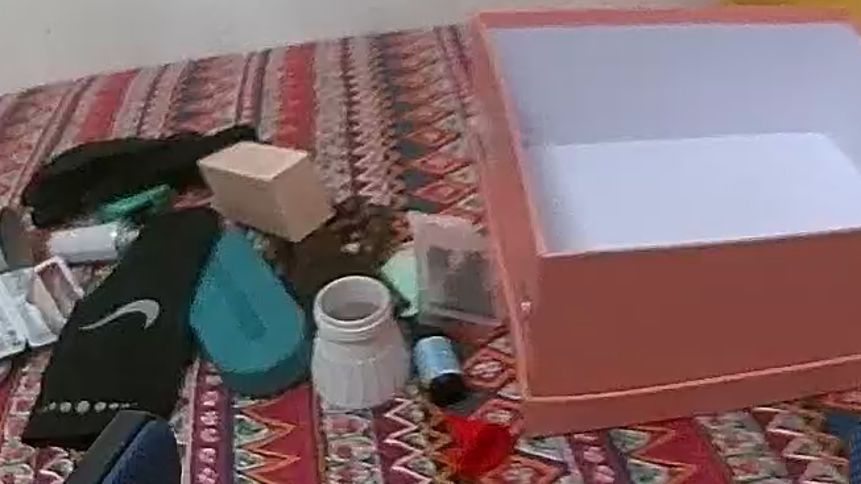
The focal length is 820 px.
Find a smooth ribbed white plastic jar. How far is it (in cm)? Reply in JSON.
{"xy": [354, 342], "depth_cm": 43.8}
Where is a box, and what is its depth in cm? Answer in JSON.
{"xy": [777, 302], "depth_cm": 41.2}
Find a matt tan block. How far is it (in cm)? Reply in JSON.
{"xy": [268, 185], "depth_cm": 52.8}
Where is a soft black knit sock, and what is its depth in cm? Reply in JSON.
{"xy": [123, 334], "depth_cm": 46.7}
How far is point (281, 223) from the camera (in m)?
0.540
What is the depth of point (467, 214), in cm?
61.3
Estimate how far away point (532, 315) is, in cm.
39.7
